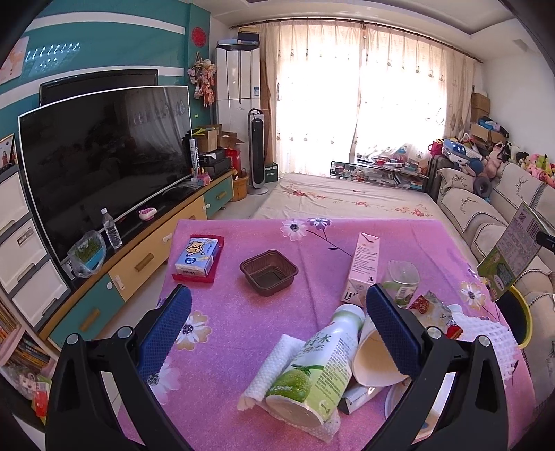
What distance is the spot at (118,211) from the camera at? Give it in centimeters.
115.4 cm
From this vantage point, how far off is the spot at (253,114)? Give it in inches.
80.8 in
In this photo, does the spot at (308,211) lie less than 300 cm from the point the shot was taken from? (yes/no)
yes
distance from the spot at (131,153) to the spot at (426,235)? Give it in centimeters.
164.9 cm
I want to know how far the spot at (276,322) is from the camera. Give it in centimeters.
26.1 cm
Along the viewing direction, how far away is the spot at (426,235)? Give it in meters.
0.405 m
